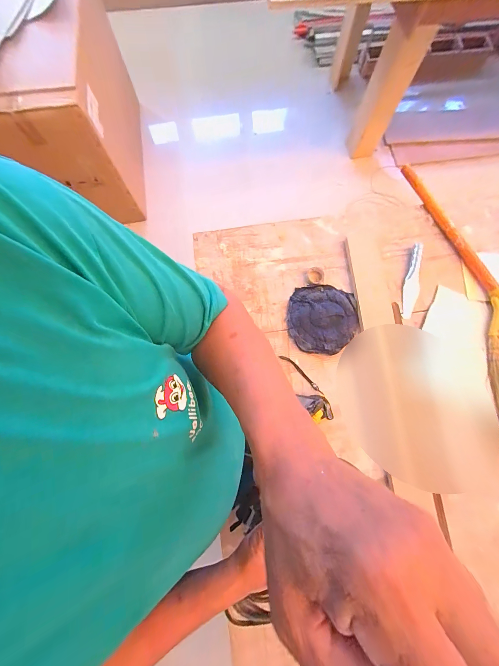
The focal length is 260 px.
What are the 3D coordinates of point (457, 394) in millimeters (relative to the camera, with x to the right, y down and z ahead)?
(473, 140, 583)

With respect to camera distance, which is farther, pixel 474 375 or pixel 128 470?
pixel 474 375

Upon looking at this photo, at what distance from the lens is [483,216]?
27.35 inches

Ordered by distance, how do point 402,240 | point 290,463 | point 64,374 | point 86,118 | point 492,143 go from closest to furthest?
point 64,374
point 290,463
point 402,240
point 86,118
point 492,143

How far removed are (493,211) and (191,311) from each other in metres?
0.904

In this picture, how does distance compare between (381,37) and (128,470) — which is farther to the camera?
(381,37)

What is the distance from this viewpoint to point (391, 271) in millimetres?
661

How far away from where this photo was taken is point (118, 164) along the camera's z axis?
68.08 inches

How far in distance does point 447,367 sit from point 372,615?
656 millimetres

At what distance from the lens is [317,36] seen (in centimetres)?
187.4

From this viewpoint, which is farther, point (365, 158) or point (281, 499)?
point (365, 158)

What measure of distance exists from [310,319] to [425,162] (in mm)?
1978

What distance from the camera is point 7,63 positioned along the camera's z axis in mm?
1054

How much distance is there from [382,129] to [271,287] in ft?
5.325

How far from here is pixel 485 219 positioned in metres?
0.692

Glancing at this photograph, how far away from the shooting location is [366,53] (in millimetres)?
1916

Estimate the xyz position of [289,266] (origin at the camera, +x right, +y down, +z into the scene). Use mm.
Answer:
(105, -173, 665)

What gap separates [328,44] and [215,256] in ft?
7.531

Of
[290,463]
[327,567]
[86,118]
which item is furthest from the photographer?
[86,118]

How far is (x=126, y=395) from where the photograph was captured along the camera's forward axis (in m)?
0.173

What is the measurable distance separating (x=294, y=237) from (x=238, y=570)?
0.674 m

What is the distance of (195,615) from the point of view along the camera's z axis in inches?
11.64

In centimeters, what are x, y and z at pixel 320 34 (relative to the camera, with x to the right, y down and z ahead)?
(50.8, -212.7, 182.9)
